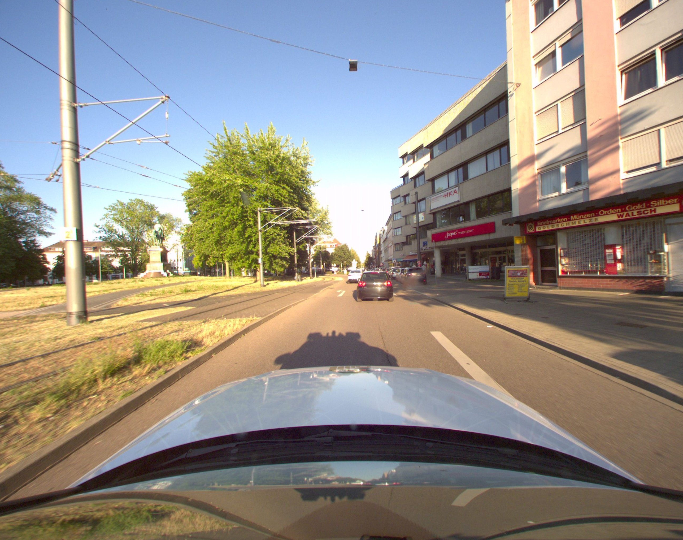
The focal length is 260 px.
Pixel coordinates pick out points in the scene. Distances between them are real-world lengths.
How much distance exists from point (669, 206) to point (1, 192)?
2874 inches

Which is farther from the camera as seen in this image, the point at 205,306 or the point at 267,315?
the point at 205,306

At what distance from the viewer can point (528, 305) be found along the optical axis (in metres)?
9.12

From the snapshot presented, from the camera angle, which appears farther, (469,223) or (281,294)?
(469,223)

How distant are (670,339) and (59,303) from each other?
25.1m

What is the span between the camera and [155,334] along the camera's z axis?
670 cm

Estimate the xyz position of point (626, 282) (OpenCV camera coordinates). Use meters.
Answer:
(11.64, 0.50, 10.27)

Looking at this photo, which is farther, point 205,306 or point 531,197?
point 531,197

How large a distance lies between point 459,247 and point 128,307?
33395 mm

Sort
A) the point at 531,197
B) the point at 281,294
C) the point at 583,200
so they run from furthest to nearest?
1. the point at 281,294
2. the point at 531,197
3. the point at 583,200

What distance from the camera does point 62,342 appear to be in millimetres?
6255

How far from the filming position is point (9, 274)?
42.9 meters

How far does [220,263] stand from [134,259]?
48.0m

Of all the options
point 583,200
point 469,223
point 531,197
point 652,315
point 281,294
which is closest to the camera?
point 652,315

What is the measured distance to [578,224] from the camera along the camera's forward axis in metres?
11.5

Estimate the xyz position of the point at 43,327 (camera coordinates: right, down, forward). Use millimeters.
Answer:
(-9542, 1823, 8450)

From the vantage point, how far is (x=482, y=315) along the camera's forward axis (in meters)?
7.57

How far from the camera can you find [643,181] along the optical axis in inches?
382

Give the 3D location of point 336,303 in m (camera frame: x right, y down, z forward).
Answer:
(-0.26, 1.54, 12.16)

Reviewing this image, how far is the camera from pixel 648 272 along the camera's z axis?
9933mm

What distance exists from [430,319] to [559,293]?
8.20 metres

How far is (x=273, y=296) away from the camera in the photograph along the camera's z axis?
15664mm

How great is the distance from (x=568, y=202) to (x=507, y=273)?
232 inches
